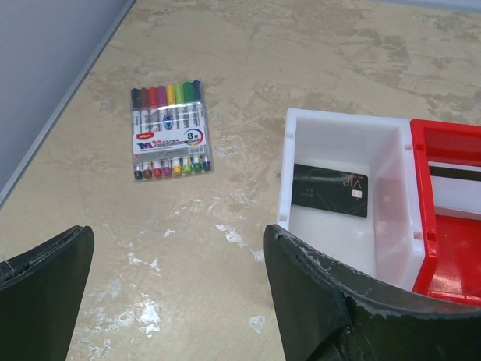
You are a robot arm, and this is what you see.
Operator: How should I move, left or right, to get my gripper in line with the white bin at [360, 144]?
Robot: right
Operator: For alignment with the black card, would you move the gripper left or right?
Robot: right
Operator: So how far away from us is the white bin in this picture?
Robot: around 362 mm
Operator: how far do I still have to push forward to be even with the black card
Robot: around 166 mm
